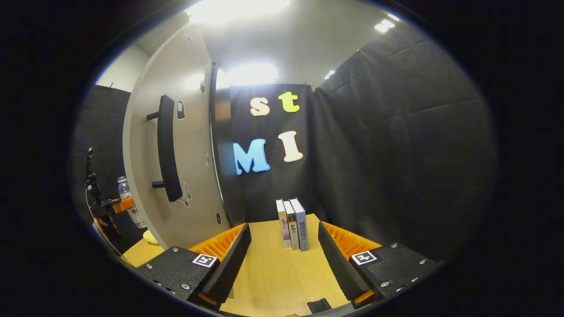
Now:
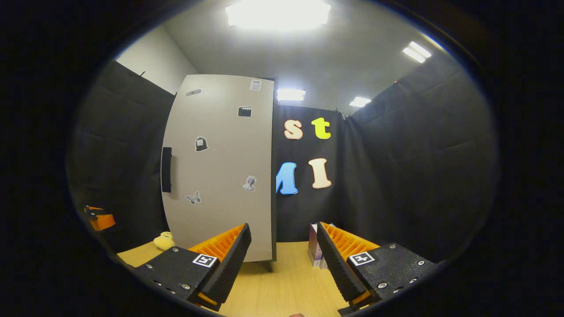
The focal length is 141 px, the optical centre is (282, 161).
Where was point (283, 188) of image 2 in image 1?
[255, 166]
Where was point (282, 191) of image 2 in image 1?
[254, 168]
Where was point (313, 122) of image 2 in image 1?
[279, 97]
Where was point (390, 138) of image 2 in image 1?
[358, 103]
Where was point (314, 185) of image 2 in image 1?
[286, 158]
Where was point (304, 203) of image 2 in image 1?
[277, 178]
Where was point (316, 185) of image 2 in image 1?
[288, 158]
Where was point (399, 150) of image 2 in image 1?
[369, 115]
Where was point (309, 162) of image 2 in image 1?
[278, 136]
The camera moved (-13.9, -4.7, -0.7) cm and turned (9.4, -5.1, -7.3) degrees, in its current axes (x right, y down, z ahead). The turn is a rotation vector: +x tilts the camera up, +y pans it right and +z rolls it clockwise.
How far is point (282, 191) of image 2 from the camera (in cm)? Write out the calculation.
Same point in image 1: (254, 168)
Lens distortion: small
With the camera's turn undone = (254, 168) rotated by (-9.4, 5.1, 7.3) degrees = (264, 188)
Shift in x = 264 − 282 = -18 px
Pixels from centre = 264 − 282 = -18 px
Depth = (focal length × move right − pixels from centre × move ahead) ÷ shift = (141 × (-13.9) − (-18) × (-0.7)) ÷ (-18) = (-1959.9 − 12.6) ÷ (-18) = -1972.5 ÷ (-18) = 109.6 cm
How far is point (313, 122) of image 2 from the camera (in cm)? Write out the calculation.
Same point in image 1: (279, 97)
Lens distortion: too large to triangulate
Depth ≈ 134.4 cm
